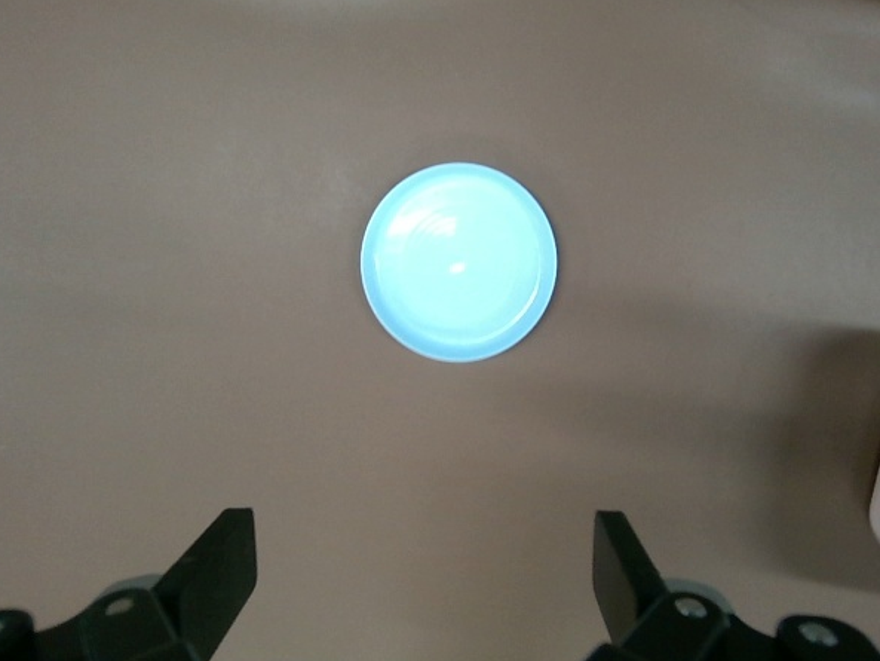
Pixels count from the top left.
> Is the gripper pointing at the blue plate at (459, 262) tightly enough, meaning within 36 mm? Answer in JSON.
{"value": false}
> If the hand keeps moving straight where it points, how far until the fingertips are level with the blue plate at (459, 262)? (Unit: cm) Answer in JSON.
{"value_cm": 40.0}
